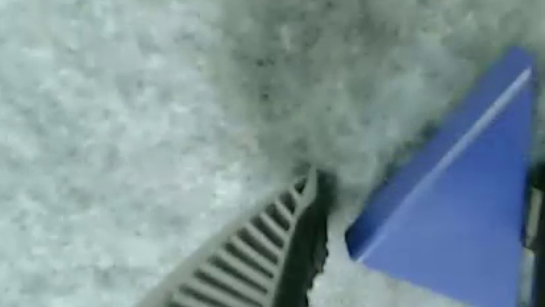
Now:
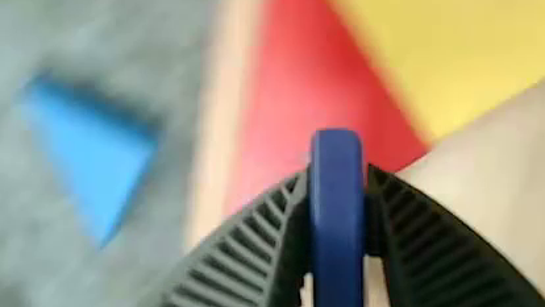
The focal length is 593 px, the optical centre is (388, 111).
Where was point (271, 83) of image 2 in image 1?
out of view
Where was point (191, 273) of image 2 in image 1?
on the gripper
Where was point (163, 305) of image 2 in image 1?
on the gripper
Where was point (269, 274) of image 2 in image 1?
on the gripper
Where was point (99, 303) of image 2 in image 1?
out of view
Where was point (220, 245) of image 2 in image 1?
on the gripper
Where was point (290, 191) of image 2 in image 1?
on the gripper
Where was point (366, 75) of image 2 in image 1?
out of view
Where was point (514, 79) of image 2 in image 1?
out of view
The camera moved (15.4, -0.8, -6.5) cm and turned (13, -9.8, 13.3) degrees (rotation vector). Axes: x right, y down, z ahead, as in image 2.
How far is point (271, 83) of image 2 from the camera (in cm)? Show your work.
Same point in image 1: out of view, so can't triangulate
Depth: about 14.8 cm
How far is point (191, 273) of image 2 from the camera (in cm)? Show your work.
Same point in image 1: it moves with the camera, so can't triangulate
Depth: about 9.3 cm
